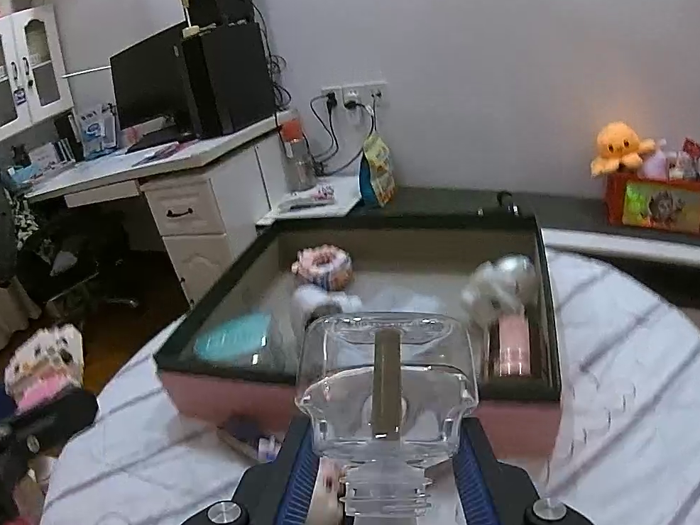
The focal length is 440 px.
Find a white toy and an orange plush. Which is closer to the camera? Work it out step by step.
White toy: pixel (499, 287), depth: about 32.6 cm
Orange plush: pixel (622, 147), depth: about 103.5 cm
Compare the depths: 32.6 < 103.5
Closer: white toy
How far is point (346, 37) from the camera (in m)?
1.260
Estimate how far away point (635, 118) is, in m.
1.102
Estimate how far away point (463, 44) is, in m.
1.162
